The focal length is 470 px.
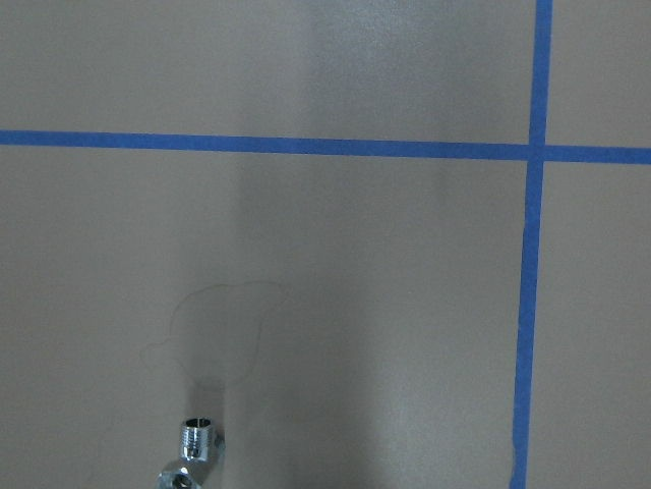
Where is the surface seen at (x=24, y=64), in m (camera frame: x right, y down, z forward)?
(-0.207, -0.123, 0.322)

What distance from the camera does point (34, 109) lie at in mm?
322

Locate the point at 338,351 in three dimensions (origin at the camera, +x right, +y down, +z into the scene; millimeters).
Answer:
(8, 71, 306)

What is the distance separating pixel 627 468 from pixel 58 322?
38.4cm

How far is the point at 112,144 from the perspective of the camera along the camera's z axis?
317 mm

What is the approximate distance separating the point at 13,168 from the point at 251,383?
0.22m

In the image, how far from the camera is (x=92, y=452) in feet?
1.06

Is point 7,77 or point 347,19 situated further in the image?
point 7,77

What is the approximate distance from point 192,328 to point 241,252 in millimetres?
61

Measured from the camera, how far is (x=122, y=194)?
12.49 inches

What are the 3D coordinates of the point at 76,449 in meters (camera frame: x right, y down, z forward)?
(-0.172, 0.143, 0.323)

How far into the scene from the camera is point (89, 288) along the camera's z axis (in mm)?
320

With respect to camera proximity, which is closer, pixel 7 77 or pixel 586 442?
pixel 586 442

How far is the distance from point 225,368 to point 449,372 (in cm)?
14.6

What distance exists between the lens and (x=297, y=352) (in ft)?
1.01

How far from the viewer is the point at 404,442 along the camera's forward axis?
11.96 inches

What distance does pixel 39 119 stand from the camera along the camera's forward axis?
0.32m

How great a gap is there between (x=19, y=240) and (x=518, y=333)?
34.0 cm

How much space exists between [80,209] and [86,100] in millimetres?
74

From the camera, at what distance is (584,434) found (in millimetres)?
294
